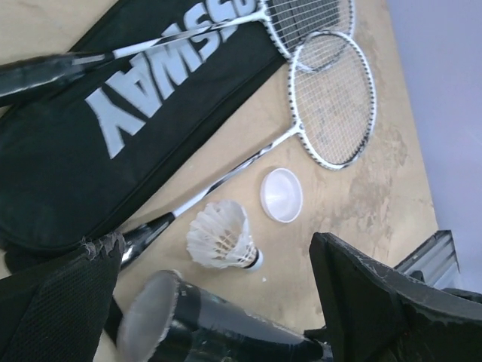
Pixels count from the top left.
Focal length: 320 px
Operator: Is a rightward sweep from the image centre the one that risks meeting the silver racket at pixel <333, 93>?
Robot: yes
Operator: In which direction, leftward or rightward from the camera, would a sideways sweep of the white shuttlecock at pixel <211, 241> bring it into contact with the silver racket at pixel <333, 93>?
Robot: rightward
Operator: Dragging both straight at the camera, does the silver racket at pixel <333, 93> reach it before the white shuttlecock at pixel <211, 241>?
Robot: no
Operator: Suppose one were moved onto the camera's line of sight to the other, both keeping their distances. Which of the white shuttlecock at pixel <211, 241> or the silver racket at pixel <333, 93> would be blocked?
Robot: the silver racket
